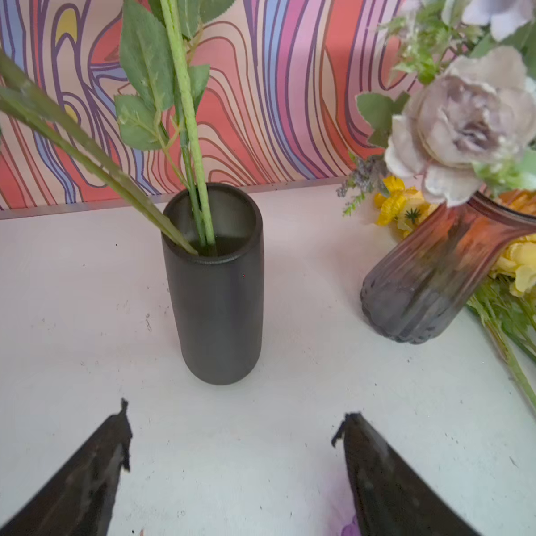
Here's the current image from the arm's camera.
How far should the hand move laterally to line up with the black vase @ 214,302 in cm? 1.3 centimetres to the left
How far forward until the jaws are level with the black vase @ 214,302 in cm? 11.9 centimetres
